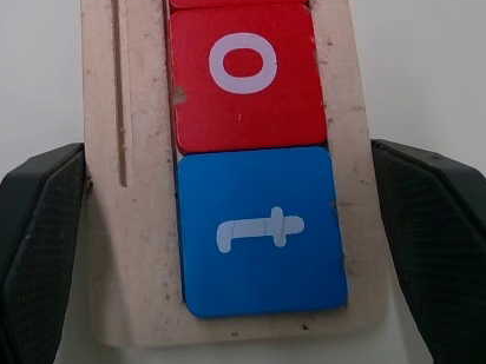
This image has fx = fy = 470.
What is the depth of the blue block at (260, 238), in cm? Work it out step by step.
Real span ≈ 3.0 cm
Edges: (255, 151), (266, 312)
Span in pixels = √((266 - 255)² + (312 - 151)²) = 161 px
Depth = focal length · real span / span in pixels = 470 · 3.0 / 161 = 8.8 cm
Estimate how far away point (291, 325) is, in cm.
9.3
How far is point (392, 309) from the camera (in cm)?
9.8
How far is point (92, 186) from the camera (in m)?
0.096
